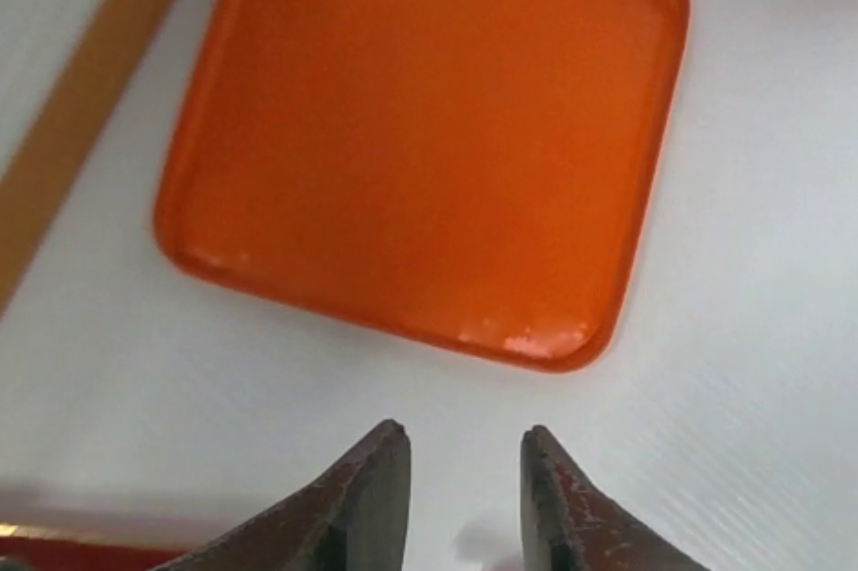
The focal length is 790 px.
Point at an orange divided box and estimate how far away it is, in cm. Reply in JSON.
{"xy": [413, 155], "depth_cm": 32.5}
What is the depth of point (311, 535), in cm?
9.0
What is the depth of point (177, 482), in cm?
30.5
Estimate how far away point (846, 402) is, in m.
0.335
